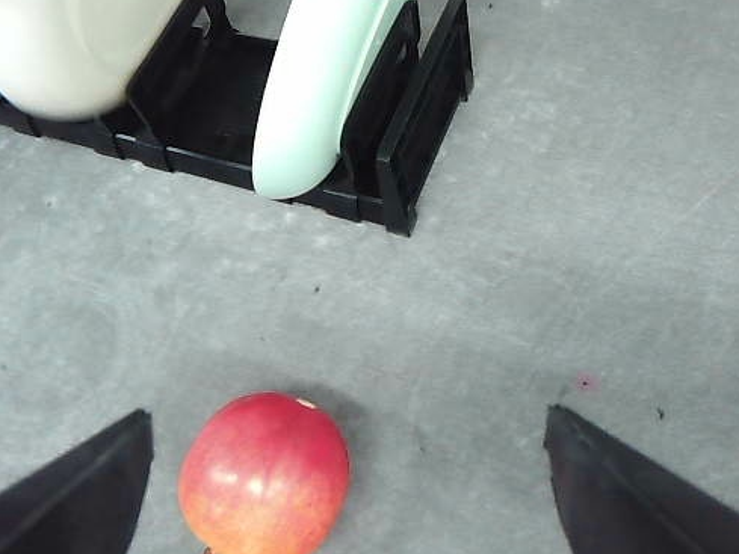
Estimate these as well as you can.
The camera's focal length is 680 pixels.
> The pomegranate at (265, 479) closer than pixel (354, 375)? Answer yes or no.
Yes
> camera to pixel (730, 74) distance pls
In millimetres, please.
426
> Compute the depth of pixel (680, 435) in camera coordinates. In millimetres, please.
342
> Depth to pixel (244, 89), please. In millimetres, please.
490
